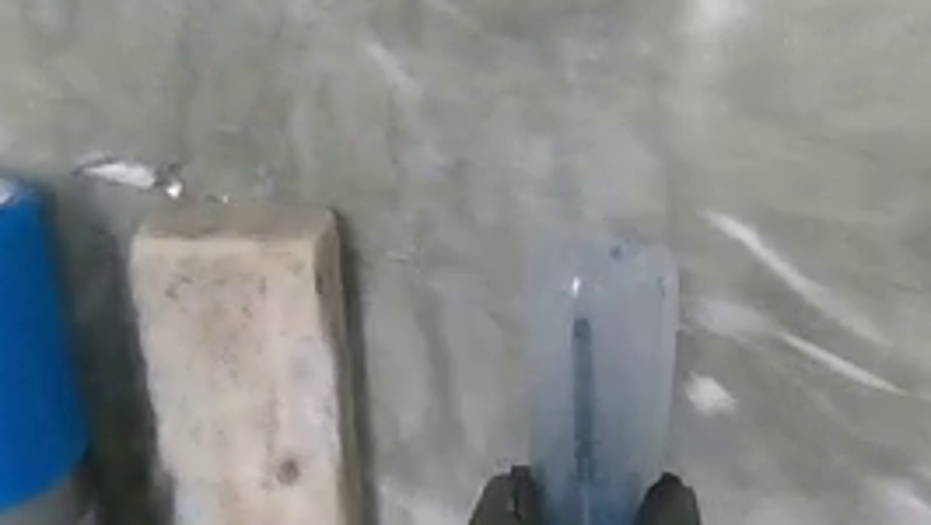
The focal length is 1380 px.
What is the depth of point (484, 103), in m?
0.149
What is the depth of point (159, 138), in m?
0.150
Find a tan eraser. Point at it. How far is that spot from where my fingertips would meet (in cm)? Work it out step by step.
Where the fingertips would meet: pixel (593, 510), depth ≈ 14.9 cm
Tan eraser: pixel (239, 285), depth ≈ 14.5 cm
Forward = object depth - fingertip depth = 14.5 - 14.9 = -0.4 cm
Right of the fingertips ≈ -3.7 cm
Down from the fingertips ≈ -2.4 cm
Distance = √(forward² + right² + down²) = √((-0.4)² + (-3.7)² + (-2.4)²) = 4.4 cm
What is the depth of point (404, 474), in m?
0.169
